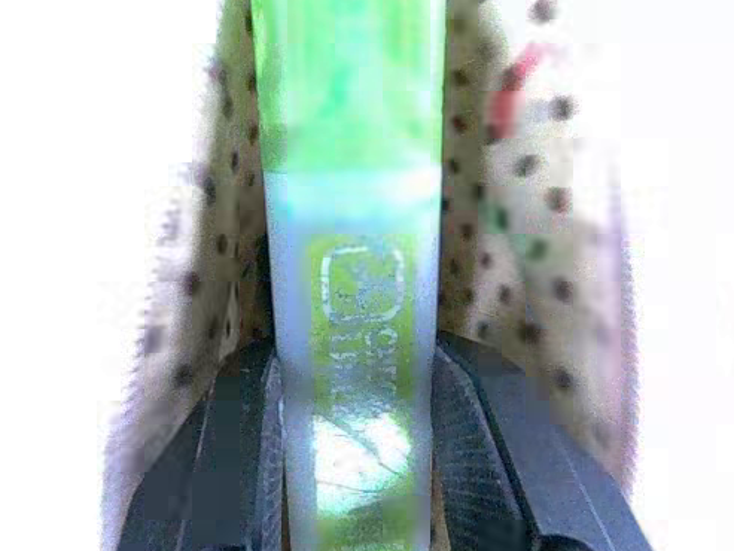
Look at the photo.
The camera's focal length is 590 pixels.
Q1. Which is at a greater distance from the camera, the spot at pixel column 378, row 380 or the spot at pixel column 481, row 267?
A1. the spot at pixel column 481, row 267

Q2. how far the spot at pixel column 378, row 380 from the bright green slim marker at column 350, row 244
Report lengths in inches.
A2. approximately 0.8 inches

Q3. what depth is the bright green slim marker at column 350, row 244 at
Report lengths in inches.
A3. approximately 3.1 inches

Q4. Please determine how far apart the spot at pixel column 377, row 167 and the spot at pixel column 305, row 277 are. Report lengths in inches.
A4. approximately 0.7 inches

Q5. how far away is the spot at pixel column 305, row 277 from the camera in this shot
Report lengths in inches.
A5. approximately 3.1 inches

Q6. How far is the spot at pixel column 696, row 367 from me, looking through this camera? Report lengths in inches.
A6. approximately 3.7 inches

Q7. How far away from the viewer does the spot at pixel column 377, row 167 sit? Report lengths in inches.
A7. approximately 3.0 inches

